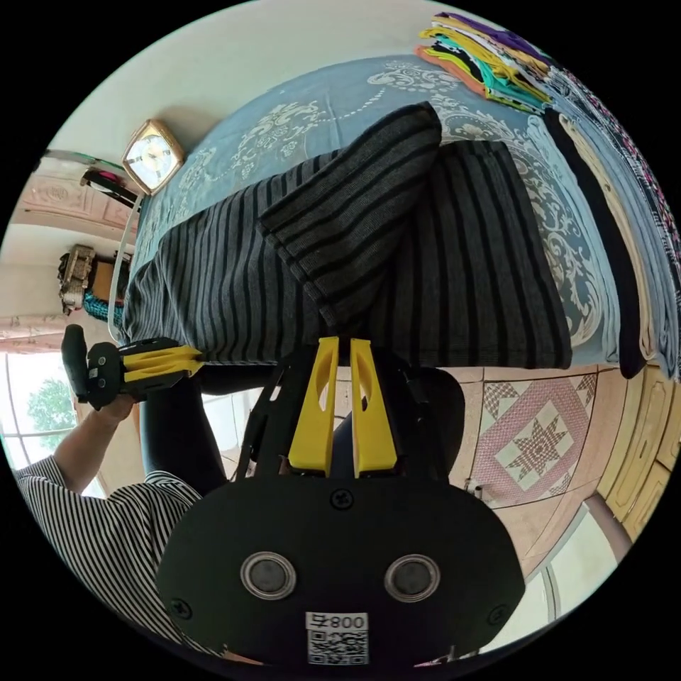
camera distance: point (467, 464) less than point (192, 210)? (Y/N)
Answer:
N
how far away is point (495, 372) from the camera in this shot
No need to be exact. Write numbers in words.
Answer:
Twenty-eight inches
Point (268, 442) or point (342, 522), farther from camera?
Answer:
Point (268, 442)
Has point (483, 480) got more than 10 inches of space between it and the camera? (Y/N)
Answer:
Y
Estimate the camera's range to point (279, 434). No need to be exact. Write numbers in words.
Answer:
Three inches
